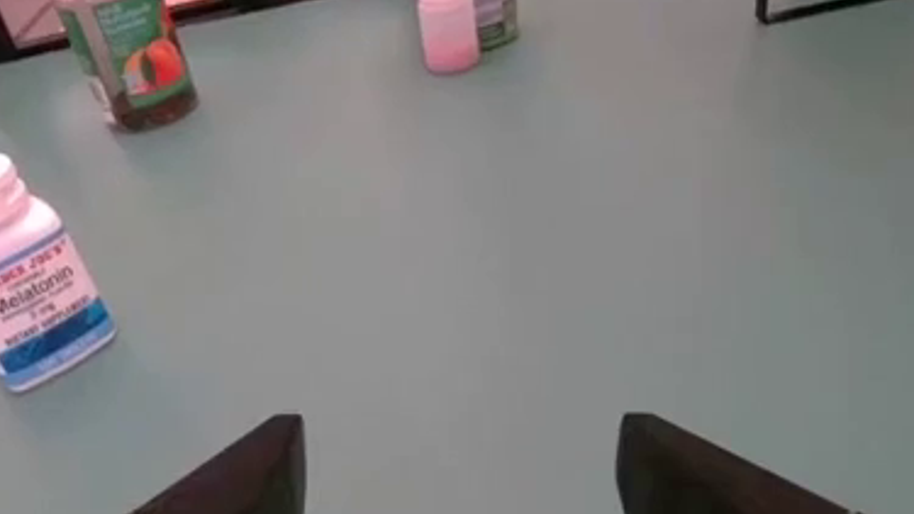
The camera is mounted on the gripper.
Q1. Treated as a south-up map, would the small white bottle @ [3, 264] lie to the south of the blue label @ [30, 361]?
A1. yes

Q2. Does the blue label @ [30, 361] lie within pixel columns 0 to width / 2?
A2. yes

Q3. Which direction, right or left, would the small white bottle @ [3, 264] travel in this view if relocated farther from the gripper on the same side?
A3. left

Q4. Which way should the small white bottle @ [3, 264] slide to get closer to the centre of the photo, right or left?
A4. right

